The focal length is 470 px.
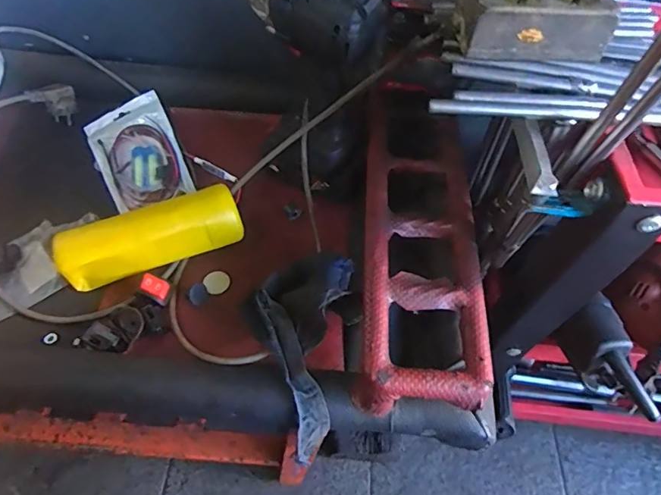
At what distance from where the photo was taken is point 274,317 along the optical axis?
427mm

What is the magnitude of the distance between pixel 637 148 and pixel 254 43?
1.447 feet

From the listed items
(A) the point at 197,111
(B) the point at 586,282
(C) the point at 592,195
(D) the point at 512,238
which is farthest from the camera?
(A) the point at 197,111

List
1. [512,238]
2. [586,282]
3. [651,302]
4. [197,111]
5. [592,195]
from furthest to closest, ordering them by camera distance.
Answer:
[197,111] > [651,302] > [512,238] > [586,282] > [592,195]

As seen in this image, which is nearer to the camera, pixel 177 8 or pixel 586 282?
pixel 586 282

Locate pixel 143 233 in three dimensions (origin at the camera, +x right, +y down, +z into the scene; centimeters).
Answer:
(-17.6, -1.3, 44.3)

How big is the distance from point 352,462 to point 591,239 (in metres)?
0.522

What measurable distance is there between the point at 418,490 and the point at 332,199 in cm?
45.8

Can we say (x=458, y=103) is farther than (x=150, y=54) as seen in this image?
No

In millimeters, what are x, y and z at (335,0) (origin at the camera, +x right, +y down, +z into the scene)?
(4, -195, 366)

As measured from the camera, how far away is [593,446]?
0.730 metres

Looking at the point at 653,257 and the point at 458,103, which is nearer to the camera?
the point at 458,103

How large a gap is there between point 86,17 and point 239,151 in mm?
258

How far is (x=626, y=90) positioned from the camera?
0.888 feet

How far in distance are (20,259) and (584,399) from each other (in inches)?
30.20

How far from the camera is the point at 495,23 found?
32.2 cm

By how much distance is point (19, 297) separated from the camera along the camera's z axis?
46.1cm

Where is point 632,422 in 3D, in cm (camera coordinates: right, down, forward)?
(43.7, 25.3, 67.1)

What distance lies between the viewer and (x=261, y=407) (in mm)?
387

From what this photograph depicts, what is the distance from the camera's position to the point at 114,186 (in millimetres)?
547

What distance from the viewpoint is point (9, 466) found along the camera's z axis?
0.677 meters

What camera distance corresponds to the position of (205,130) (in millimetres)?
604

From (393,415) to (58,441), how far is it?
0.425 m
